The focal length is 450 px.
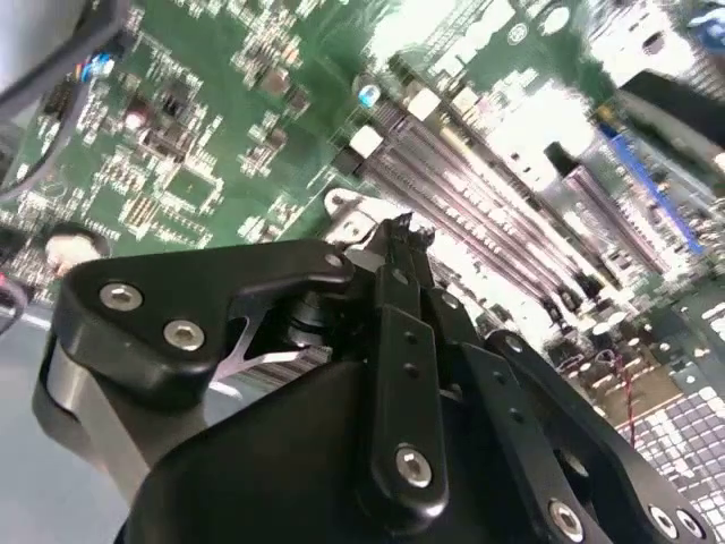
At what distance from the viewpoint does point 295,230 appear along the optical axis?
7.17 inches

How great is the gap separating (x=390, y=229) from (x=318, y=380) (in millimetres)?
78

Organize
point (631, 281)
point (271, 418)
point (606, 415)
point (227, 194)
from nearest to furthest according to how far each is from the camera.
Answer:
1. point (271, 418)
2. point (227, 194)
3. point (631, 281)
4. point (606, 415)

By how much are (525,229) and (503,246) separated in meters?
0.012

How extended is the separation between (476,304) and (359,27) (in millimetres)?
139

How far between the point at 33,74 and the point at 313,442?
4.04 inches

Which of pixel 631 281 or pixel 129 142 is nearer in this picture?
pixel 129 142

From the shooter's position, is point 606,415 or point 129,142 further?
point 606,415

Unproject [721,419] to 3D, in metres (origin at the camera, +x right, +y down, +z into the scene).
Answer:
(0.182, 0.076, 0.224)

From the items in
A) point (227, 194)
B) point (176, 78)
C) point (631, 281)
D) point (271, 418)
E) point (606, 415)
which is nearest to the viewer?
point (271, 418)

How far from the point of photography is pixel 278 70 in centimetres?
14.1

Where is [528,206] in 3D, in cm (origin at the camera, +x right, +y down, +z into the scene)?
(7.0, -2.6, 18.6)

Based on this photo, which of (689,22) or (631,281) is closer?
(689,22)

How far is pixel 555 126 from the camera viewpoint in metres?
0.166

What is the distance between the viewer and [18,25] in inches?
5.35

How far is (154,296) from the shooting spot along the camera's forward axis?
7.8 centimetres

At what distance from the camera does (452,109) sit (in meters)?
0.155

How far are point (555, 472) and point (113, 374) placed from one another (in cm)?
7.4

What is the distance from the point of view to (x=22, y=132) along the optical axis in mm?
148

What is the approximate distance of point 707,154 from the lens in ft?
0.358

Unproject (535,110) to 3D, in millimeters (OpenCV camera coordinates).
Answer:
(63, -57, 160)

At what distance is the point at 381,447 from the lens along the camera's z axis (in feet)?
0.213

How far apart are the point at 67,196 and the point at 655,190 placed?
225mm
